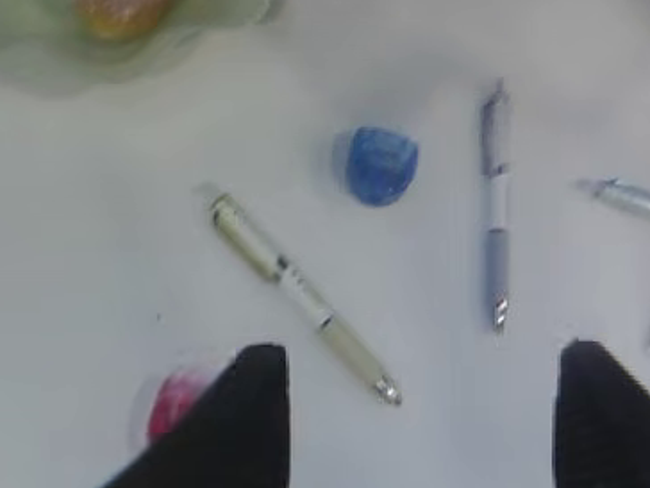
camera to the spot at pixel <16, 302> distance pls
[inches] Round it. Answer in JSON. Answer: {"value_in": 17}
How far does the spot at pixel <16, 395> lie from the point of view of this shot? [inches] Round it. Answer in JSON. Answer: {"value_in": 17}
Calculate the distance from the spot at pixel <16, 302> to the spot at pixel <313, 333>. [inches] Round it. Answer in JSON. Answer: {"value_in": 6}
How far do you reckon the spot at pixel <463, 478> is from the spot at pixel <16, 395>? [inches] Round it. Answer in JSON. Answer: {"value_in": 8}
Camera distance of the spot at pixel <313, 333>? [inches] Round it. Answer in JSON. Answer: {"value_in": 18}
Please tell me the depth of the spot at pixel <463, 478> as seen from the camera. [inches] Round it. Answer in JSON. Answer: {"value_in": 17}
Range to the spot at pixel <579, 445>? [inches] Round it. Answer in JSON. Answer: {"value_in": 4}
